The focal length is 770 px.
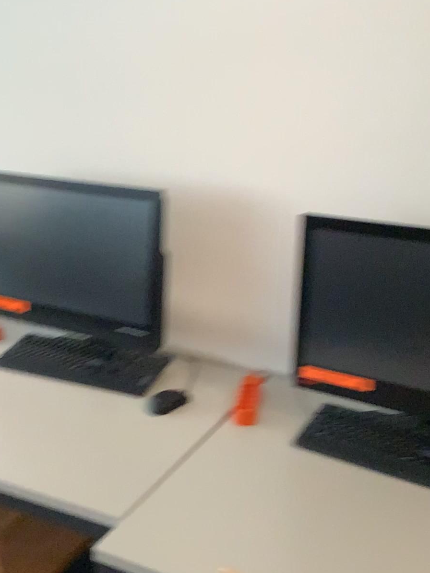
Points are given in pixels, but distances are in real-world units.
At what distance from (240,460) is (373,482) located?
0.26 metres

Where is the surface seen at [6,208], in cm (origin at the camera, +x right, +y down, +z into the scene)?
(-55, -20, 200)

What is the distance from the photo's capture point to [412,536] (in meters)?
1.30

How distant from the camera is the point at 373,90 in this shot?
167 cm

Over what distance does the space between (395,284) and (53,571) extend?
0.99 metres

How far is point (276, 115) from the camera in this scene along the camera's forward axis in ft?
5.90

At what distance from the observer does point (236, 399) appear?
1779mm

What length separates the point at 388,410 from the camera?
168 cm

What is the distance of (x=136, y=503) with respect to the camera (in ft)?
4.61

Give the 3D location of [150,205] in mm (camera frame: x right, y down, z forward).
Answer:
(-152, -191, 1805)

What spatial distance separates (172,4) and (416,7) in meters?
0.58

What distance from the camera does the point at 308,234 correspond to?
181 centimetres

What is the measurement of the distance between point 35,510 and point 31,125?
1.05 metres

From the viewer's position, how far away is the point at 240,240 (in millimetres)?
1939

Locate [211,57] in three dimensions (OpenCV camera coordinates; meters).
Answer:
(-0.01, -0.54, 1.83)

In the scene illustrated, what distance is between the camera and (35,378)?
6.12 ft

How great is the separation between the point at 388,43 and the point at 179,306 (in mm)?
829

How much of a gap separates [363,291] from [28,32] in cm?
116
